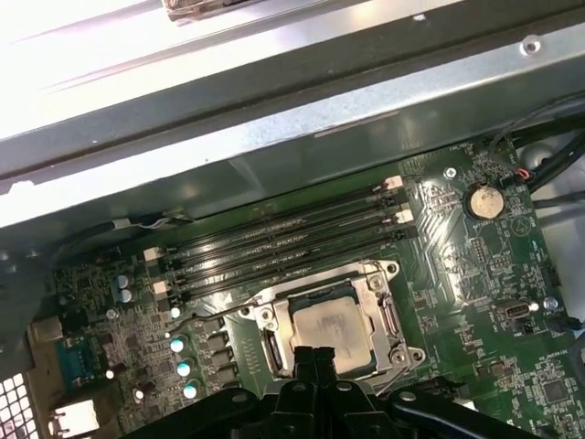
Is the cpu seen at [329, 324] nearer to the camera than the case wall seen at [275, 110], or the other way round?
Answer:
The case wall is in front.
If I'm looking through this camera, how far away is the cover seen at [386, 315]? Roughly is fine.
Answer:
It's roughly 22 centimetres from the lens.
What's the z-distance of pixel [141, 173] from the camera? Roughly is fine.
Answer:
Close to 8 centimetres.
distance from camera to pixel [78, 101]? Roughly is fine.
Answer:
25 centimetres from the camera.
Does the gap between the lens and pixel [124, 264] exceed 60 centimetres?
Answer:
No.
